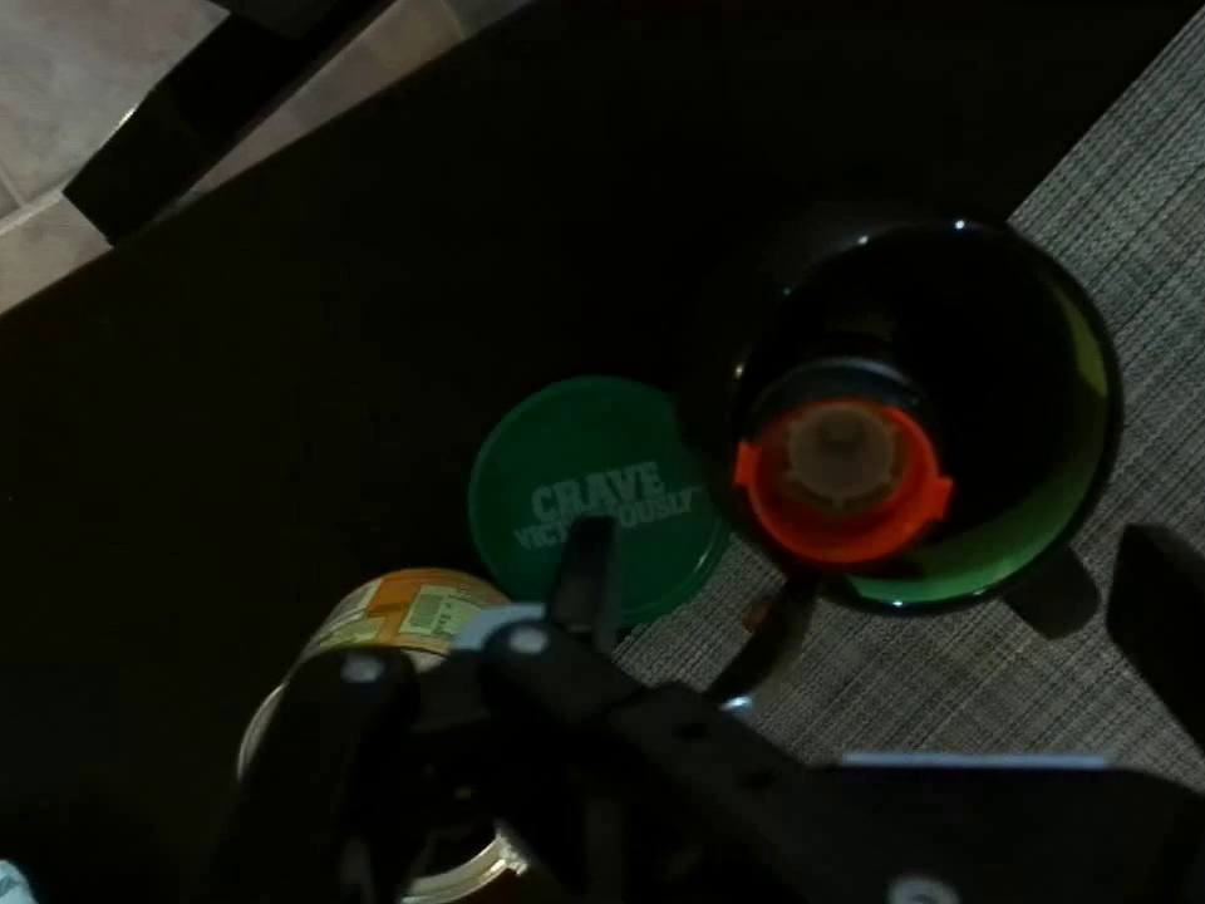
A person stands opposite the camera, facing it. Is 'reach right from the red lid at [840, 478]' the right advice for getting the green lid at [584, 453]? -> Yes.
If the green lid at [584, 453] and the red lid at [840, 478] exchange spots in this image, where does the green lid at [584, 453] sit relative to the red lid at [840, 478], left or right? -> Right.
